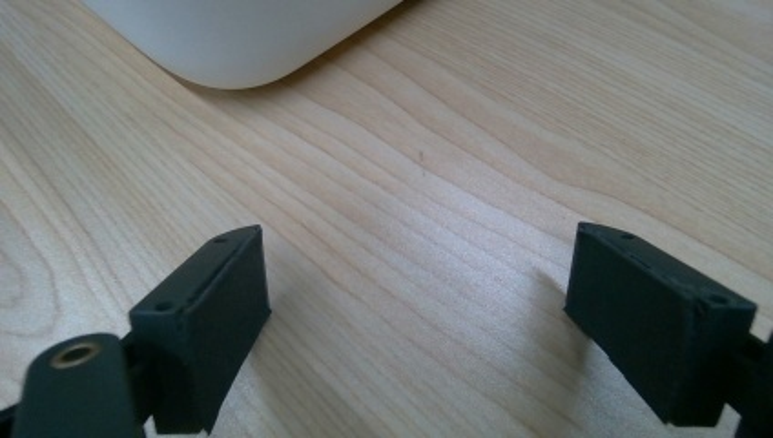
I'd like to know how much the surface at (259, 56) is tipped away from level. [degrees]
83

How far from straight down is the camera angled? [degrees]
29

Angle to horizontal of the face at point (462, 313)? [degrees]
0

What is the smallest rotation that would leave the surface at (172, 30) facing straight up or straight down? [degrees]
80

